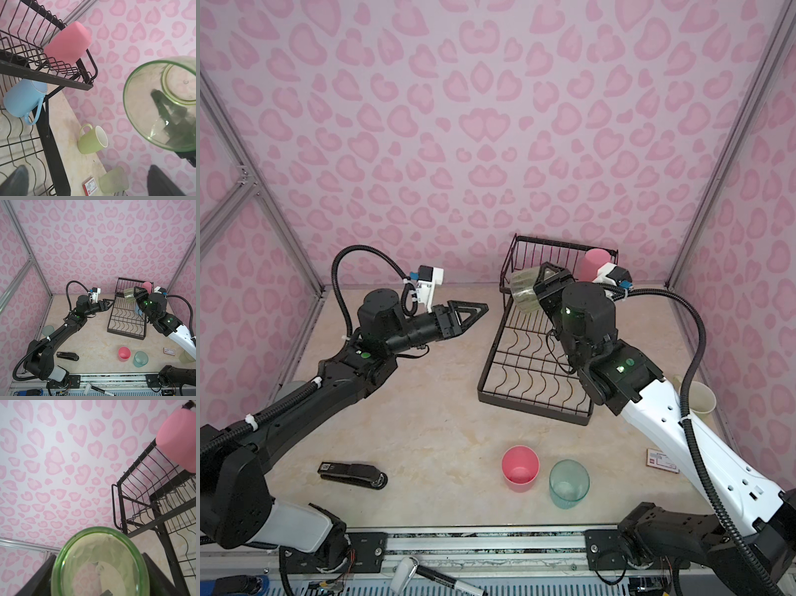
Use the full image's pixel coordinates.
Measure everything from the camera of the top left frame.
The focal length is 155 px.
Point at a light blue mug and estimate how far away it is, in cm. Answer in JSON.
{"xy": [22, 103], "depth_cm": 40.5}
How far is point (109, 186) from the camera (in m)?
0.593
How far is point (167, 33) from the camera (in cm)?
62.7
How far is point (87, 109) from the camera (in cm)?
78.5
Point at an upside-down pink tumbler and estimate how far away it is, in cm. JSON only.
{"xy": [68, 42], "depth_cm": 34.7}
